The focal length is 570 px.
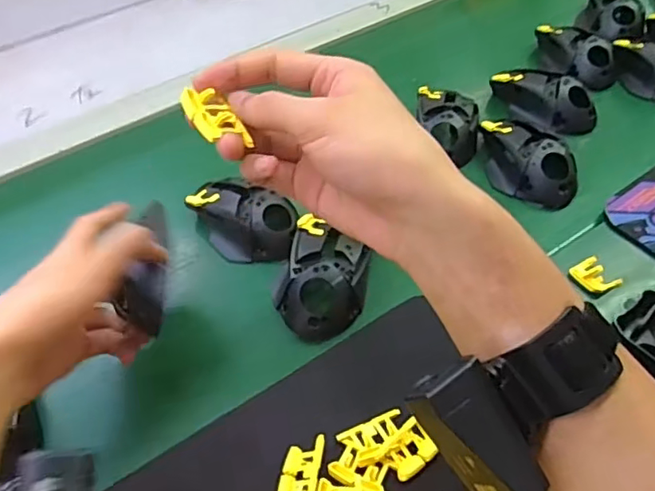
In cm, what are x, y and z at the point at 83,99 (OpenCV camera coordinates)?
(-29.0, -17.4, 67.9)

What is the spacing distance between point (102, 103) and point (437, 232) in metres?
0.541

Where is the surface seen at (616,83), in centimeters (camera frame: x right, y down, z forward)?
(31.3, -17.6, 61.8)

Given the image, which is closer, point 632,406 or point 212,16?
point 632,406

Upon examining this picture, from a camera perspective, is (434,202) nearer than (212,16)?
Yes

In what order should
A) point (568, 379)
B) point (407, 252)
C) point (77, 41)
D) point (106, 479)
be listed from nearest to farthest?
point (568, 379) → point (407, 252) → point (106, 479) → point (77, 41)

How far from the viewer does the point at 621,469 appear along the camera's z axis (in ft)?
0.798

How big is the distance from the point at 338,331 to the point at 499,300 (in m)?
0.190

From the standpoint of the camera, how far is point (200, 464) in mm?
426

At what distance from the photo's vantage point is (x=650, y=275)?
0.443 m

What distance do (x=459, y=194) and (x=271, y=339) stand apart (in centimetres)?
24.6

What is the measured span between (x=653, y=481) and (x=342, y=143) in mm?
196

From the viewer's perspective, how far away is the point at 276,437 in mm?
434

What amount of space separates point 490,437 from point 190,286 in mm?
300

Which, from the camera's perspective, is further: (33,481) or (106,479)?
(106,479)

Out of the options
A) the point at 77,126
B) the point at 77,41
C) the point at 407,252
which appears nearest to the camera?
the point at 407,252

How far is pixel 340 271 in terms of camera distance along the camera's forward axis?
0.433 metres

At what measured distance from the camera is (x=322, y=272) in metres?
0.430

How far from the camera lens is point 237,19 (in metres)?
0.793

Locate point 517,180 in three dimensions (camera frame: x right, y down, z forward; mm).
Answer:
(169, -58, 509)

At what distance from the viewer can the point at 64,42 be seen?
0.771 metres

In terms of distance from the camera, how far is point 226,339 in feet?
1.503
